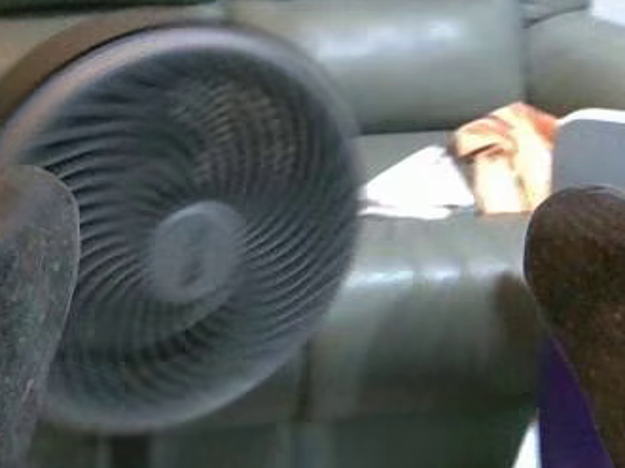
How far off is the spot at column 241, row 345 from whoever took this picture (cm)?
52.3 centimeters
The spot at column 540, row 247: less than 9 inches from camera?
Yes
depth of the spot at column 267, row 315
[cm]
52.5 centimeters
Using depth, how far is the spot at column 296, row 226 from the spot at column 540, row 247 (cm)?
41.0 centimeters
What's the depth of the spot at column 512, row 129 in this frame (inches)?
47.9 inches
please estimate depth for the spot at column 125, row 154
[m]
0.426 meters
